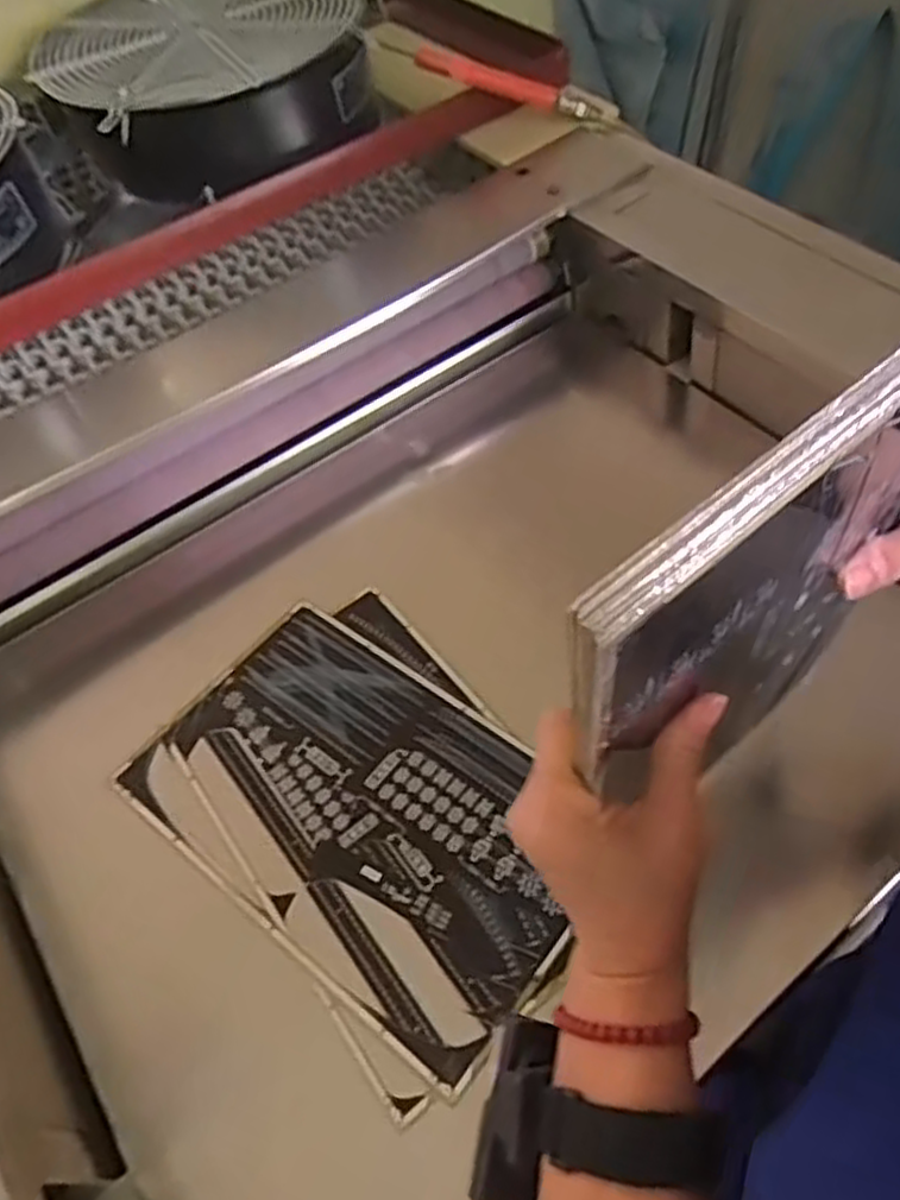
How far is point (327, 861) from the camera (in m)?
0.574
